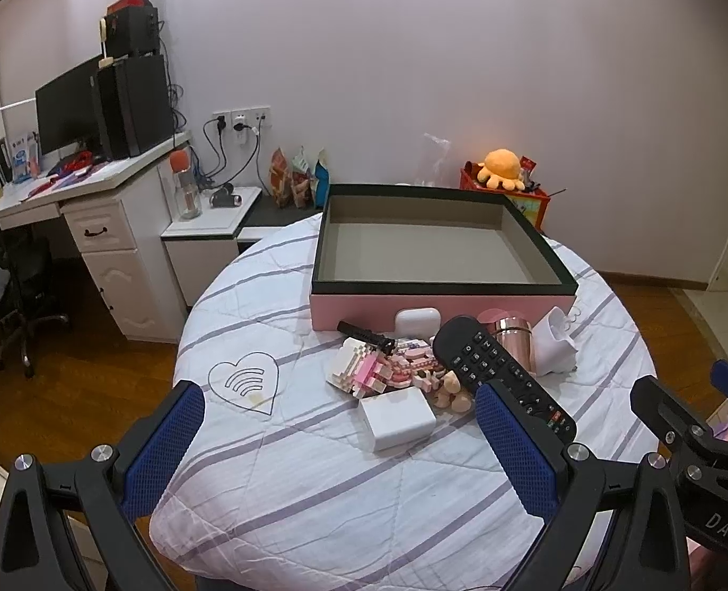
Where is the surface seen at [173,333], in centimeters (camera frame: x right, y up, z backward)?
(-75.5, -15.5, -114.3)

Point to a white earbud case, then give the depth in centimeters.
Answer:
[418,319], 29.1 centimeters

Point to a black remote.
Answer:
[501,375]

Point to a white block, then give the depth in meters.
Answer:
(396, 420), 0.227 meters

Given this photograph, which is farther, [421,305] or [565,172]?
[565,172]

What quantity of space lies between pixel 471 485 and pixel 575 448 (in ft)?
0.543

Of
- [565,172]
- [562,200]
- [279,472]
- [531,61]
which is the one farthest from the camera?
[562,200]

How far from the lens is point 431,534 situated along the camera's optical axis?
173 mm

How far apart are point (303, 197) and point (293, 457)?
112.0 centimetres

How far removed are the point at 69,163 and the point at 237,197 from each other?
83.7cm

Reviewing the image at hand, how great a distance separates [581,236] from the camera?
144.0 cm

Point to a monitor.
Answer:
(75,120)

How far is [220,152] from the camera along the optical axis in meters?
1.178

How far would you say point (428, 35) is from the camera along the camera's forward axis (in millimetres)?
904

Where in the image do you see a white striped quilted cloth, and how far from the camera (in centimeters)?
(292, 470), 20.8 centimeters

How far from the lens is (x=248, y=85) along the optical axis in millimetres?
1020

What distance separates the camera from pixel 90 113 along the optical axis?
83.1cm

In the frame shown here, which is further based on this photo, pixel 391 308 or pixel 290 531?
pixel 391 308

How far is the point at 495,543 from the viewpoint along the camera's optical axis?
0.164 meters

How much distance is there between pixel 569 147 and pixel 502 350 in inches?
55.42

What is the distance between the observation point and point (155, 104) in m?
0.873

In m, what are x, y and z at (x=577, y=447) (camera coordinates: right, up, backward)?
(0.060, -0.042, -0.070)
